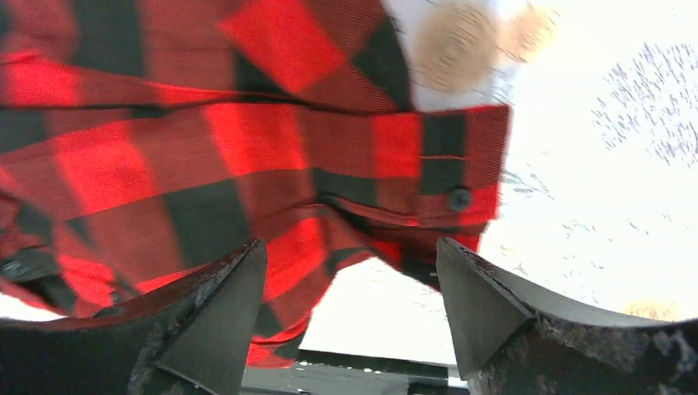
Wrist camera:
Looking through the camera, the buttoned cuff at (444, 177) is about 17 centimetres away.
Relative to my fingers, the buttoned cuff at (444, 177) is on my right.
